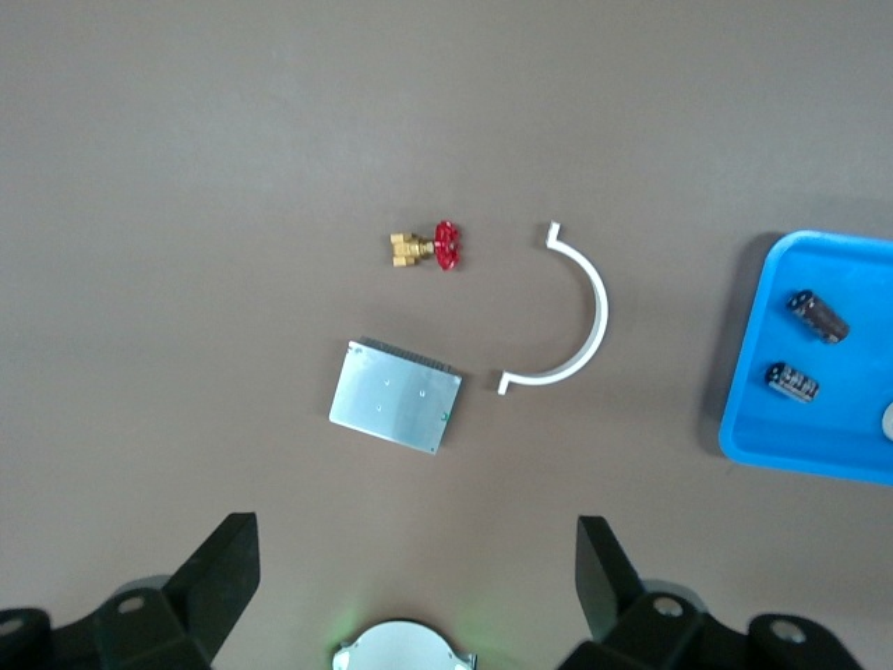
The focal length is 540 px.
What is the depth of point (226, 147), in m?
0.593
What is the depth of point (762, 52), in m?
0.543
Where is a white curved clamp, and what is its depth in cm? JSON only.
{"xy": [575, 363], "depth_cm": 60.2}
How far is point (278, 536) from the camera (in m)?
0.699
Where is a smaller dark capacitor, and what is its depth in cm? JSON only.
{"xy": [807, 306], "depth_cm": 57.0}
